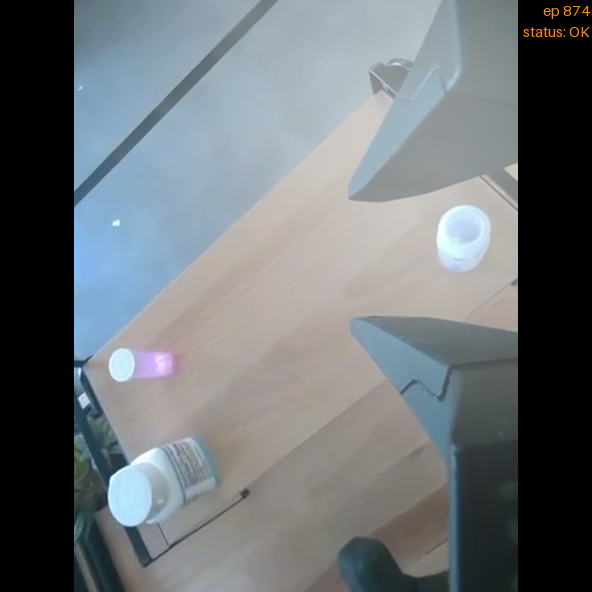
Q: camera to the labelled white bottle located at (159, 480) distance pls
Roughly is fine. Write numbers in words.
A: Eleven inches.
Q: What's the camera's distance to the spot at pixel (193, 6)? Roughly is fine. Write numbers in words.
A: Seventy-one inches.
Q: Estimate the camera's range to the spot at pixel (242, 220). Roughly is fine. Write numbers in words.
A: Fifteen inches.
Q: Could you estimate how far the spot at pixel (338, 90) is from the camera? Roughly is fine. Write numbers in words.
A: Fifty-nine inches.
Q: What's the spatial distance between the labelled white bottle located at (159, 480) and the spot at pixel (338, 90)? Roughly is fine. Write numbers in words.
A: Sixty inches.
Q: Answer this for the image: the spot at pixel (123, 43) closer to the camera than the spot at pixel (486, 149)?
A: No.
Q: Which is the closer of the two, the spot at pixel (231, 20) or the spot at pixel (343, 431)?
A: The spot at pixel (343, 431).
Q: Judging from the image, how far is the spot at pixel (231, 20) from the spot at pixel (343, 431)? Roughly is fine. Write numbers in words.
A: Seventy-four inches.
